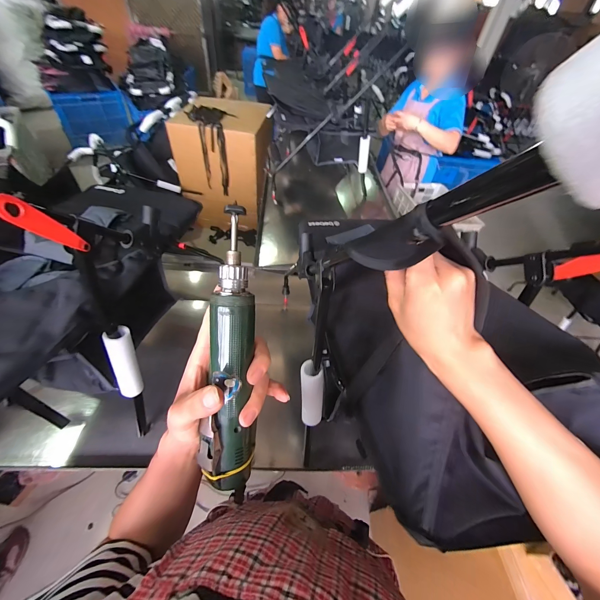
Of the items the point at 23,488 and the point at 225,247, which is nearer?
the point at 23,488

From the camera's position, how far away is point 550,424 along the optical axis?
0.22 metres

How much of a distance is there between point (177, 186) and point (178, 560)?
88.06 inches

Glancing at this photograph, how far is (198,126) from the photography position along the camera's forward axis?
1.84 metres

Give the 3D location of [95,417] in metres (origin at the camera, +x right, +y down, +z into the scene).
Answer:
(-0.547, 0.314, 0.743)

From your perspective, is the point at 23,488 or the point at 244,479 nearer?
the point at 244,479

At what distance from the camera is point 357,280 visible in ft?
1.44

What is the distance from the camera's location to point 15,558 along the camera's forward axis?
39.23 inches

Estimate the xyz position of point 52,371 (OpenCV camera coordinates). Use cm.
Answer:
(-47.9, 14.0, 53.9)

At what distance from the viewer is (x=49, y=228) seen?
14.62 inches

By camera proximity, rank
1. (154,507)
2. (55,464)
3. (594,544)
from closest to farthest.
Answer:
1. (594,544)
2. (154,507)
3. (55,464)

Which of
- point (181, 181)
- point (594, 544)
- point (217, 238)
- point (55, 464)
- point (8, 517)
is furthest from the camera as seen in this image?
point (217, 238)

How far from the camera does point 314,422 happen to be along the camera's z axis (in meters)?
0.62

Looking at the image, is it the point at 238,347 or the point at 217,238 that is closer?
the point at 238,347

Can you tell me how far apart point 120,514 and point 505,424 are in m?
0.42

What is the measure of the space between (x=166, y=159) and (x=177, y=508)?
7.870 feet

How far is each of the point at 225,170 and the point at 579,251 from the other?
2066 millimetres

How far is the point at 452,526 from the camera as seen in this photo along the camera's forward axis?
0.24 m

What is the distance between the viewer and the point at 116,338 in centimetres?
52.7

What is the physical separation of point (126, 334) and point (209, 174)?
181.1cm

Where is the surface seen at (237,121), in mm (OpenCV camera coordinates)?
(-457, -1305, 2024)

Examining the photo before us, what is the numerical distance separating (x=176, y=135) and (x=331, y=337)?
6.679 ft

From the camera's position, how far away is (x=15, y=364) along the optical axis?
39.2 centimetres
